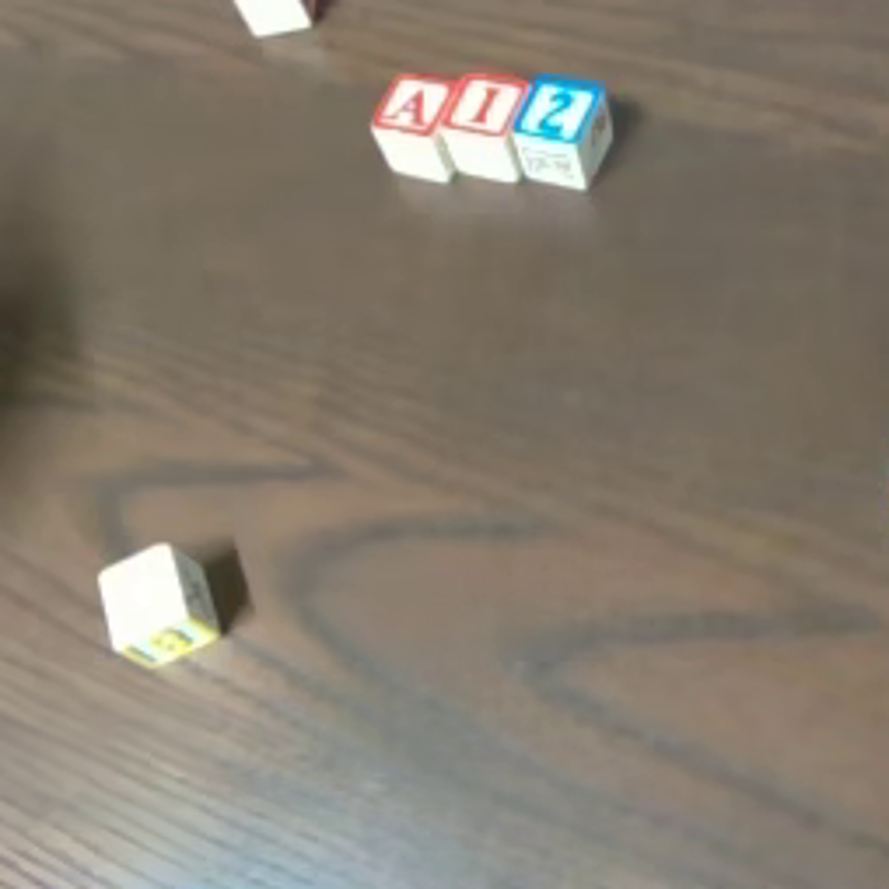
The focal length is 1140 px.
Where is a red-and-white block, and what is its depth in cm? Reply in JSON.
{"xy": [411, 113], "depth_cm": 46.9}
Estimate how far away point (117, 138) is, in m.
0.560
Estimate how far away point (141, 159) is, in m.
0.547
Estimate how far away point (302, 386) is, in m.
0.460
